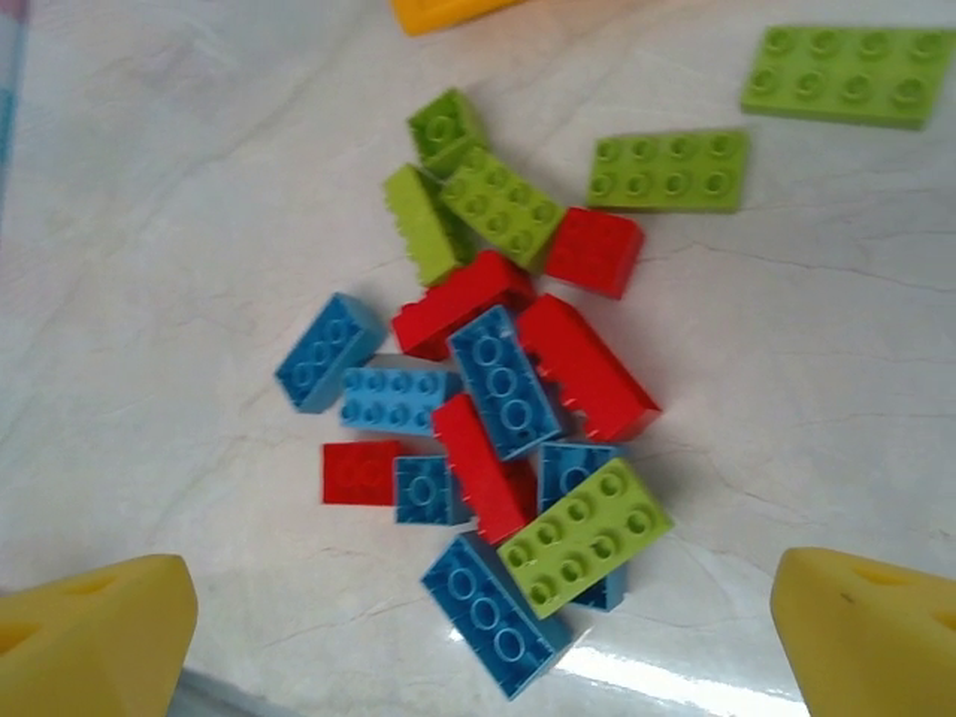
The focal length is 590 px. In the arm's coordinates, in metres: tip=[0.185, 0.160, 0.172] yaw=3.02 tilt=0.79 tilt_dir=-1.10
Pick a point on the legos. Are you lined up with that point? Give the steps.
Legos: pixel (508, 381)
Where the gripper would land, going straight down: (664, 513)
Error right in the image ≈ -0.070 m
Error up in the image ≈ 0.054 m
Image right, in the arm's axes = (cos(yaw), sin(yaw)) = (cos(3.02), sin(3.02)) = (-0.993, 0.121)
Image up, in the arm's axes = (-sin(yaw), cos(yaw)) = (-0.121, -0.993)
Move = error right · image right + error up · image up = -0.070 · (-0.993, 0.121) + 0.054 · (-0.121, -0.993) = (0.063, -0.062) m
Goal = tip + move = (0.185, 0.160) + (0.063, -0.062) = (0.248, 0.098) m
Length of the move = √(0.063² + (-0.062)²) = 0.088 m
Lined up (within 0.02 m)? 0.088 ≥ 0.02, so no
